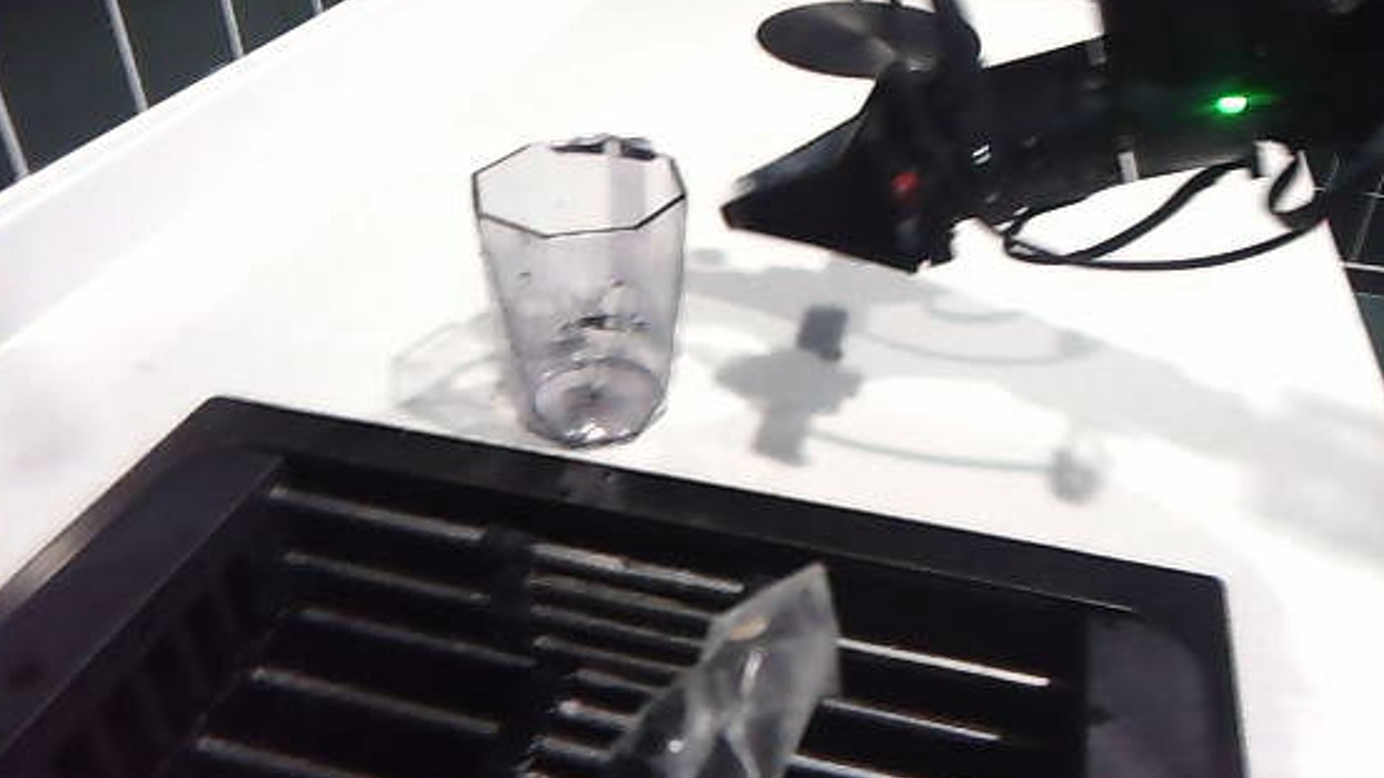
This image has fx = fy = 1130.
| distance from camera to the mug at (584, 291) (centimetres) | 41.3 |
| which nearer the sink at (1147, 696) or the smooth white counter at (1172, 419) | sink |
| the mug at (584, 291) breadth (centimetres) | 7.0 |
